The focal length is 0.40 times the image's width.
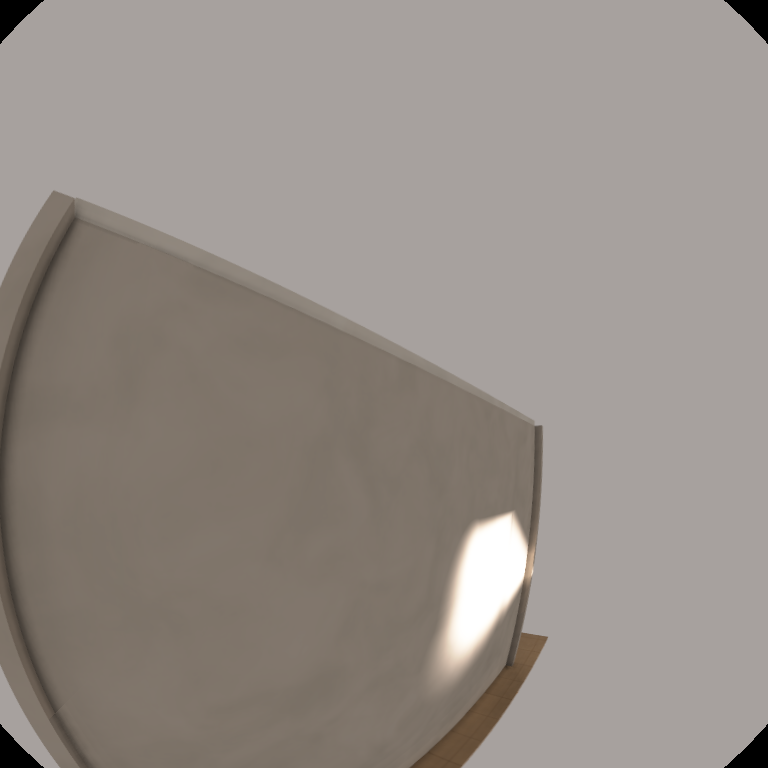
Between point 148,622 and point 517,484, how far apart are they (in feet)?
7.53

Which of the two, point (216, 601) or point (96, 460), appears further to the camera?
point (216, 601)

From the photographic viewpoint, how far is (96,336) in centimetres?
40.4

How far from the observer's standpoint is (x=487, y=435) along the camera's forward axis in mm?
1683

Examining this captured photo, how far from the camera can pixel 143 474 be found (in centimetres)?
45.5

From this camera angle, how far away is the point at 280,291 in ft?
2.50

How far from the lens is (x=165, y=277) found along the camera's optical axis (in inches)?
20.48

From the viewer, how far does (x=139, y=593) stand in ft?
1.25

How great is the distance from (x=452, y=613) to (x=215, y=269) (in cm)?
174.8

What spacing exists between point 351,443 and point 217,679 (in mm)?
789

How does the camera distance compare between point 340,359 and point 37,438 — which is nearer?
point 37,438

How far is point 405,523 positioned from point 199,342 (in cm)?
89.2

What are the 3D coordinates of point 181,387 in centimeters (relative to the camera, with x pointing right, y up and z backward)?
(-41.6, -0.7, -54.2)

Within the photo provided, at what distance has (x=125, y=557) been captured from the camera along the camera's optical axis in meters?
0.38

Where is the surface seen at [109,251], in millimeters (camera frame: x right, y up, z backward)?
(-564, 272, -415)

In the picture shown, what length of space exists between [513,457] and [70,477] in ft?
7.54

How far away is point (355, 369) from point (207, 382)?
0.46m

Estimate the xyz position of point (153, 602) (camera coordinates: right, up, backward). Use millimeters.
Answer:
(-477, -452, -398)

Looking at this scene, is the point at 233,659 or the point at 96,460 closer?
the point at 96,460

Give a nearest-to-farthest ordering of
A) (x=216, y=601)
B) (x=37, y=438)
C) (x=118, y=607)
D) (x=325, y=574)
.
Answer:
(x=37, y=438), (x=118, y=607), (x=216, y=601), (x=325, y=574)

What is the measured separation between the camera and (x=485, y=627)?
1.58 m

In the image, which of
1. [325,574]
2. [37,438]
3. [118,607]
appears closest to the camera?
[37,438]

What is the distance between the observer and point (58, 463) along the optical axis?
1.049ft
